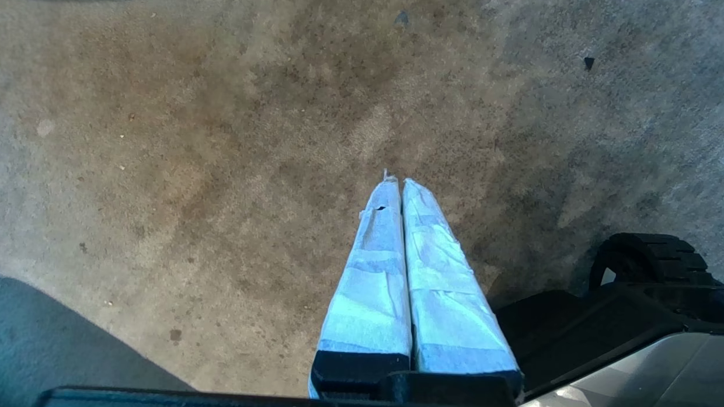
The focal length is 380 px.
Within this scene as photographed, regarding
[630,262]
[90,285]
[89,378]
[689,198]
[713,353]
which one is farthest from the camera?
[89,378]

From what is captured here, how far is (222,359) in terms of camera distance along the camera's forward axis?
60.8 cm

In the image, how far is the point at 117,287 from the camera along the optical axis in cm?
57.8

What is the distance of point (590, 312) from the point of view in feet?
1.135

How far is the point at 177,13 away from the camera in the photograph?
1.534 ft

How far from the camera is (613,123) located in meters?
0.483

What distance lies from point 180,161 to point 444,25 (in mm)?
386

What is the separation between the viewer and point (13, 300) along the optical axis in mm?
595

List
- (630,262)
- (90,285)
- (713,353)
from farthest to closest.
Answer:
(90,285)
(630,262)
(713,353)

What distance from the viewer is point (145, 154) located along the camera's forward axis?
51.8 centimetres

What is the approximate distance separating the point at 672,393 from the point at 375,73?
43.3cm

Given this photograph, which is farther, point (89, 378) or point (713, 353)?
point (89, 378)

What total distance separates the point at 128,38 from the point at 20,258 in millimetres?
381

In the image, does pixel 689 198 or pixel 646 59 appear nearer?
pixel 646 59

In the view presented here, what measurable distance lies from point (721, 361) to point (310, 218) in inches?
17.29

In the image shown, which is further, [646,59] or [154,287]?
[154,287]

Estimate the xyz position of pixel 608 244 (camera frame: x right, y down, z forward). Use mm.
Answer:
(330, 56, 505)

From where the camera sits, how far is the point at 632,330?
0.303 m

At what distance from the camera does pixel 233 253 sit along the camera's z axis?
552mm

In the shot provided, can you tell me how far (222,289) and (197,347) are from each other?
0.386 ft

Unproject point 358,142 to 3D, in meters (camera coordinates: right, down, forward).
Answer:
(-0.005, -0.081, 0.502)

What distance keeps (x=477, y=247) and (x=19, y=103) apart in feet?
2.143

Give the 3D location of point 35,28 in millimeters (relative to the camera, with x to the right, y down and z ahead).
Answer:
(-411, -220, 481)
